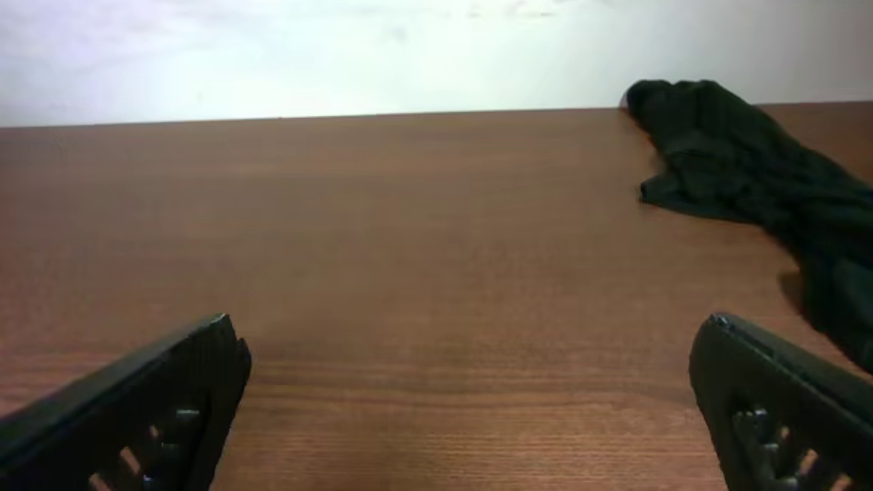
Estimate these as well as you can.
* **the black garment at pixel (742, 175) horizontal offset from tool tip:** 24.8cm right
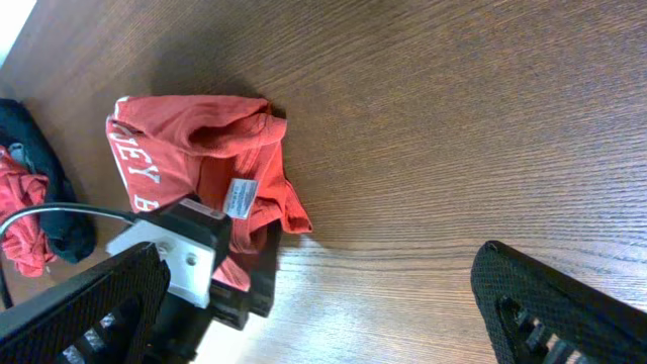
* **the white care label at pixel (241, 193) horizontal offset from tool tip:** 6.9cm left
